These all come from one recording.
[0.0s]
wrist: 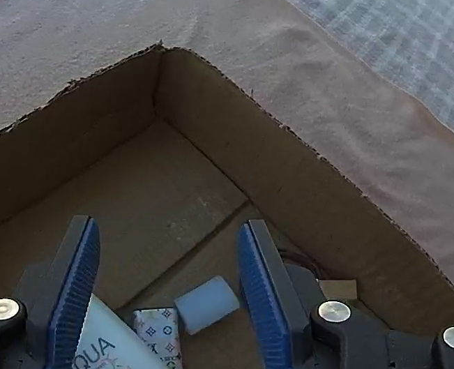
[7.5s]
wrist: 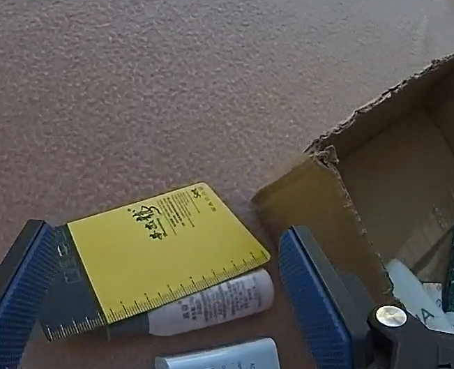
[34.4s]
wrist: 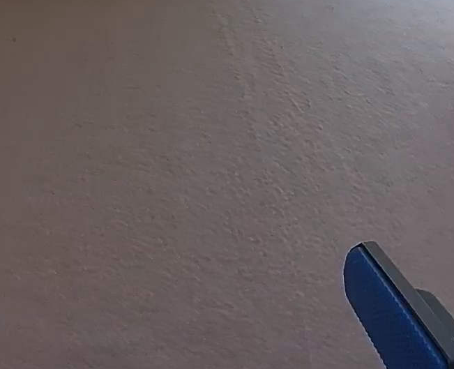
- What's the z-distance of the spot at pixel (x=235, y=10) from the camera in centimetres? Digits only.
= 37.3
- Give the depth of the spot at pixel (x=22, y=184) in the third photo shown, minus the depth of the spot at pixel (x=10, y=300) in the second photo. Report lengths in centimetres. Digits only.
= 17.9
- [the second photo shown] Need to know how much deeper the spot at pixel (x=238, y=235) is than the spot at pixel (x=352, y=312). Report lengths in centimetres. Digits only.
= 10.7
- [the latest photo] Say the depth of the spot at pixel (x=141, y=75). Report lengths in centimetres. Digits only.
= 31.8
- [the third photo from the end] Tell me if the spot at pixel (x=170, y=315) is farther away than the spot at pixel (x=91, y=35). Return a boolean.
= false
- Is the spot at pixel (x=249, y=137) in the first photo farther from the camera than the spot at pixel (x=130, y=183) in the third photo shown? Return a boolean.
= false
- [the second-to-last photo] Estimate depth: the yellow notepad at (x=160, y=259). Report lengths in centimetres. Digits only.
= 17.4
